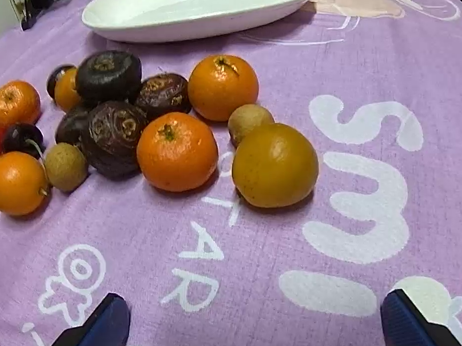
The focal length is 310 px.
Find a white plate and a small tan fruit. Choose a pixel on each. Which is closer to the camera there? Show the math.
White plate: pixel (192, 0), depth ≈ 29.4 cm
Small tan fruit: pixel (251, 115), depth ≈ 14.6 cm
Compare the depths: 14.6 < 29.4
Closer: small tan fruit
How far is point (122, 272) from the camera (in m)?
0.122
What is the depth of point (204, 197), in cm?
14.4
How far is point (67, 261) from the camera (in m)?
0.124
